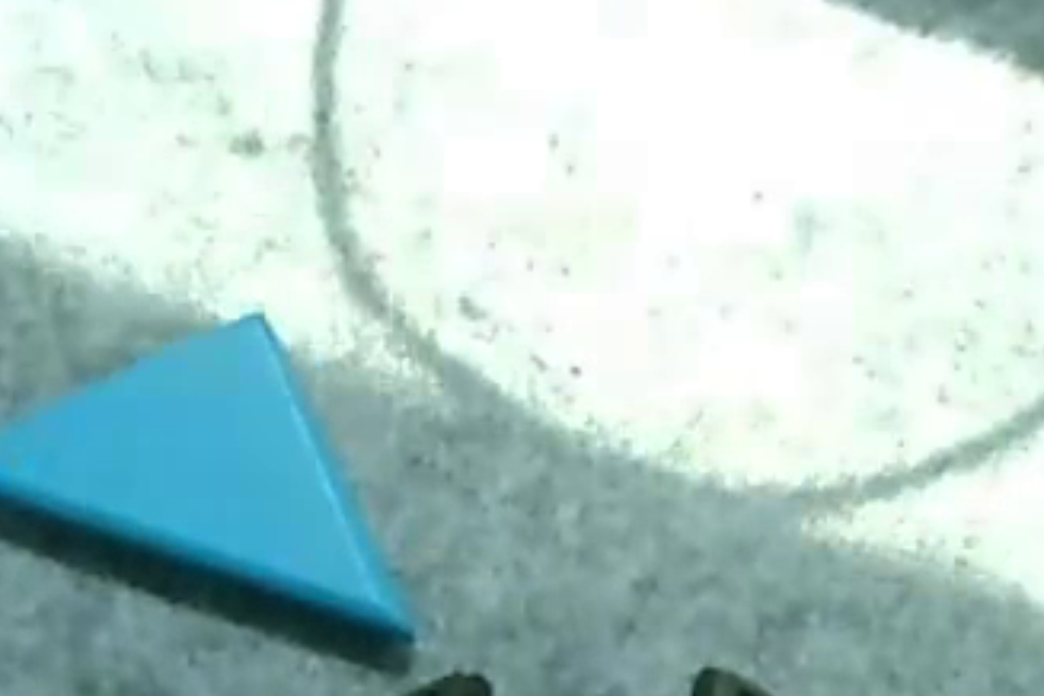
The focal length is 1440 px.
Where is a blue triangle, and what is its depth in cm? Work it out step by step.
Location: (186, 454)
Opposite edges: (170, 553), (250, 318)
Size in the image = √((250 − 170)² + (553 − 318)²) = 248 px
Actual size ≈ 2.3 cm
Distance = focal length × actual size / size in the image = 1440 × 2.3 / 248 = 13.4 cm
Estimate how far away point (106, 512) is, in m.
0.129
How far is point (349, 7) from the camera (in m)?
0.155
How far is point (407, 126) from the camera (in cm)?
15.1
